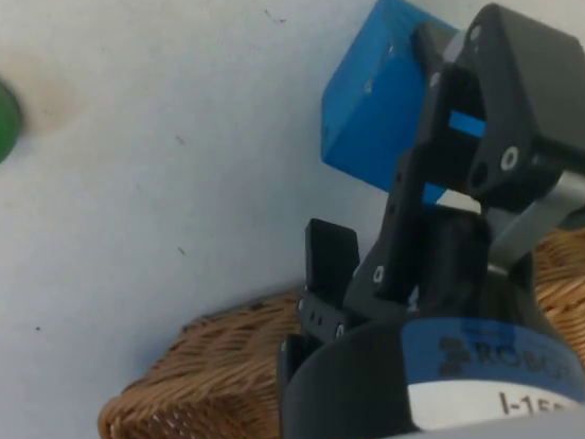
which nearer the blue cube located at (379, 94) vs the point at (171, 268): blue cube located at (379, 94)
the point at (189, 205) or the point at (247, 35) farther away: point at (189, 205)
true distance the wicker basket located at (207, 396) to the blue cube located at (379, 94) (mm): 175
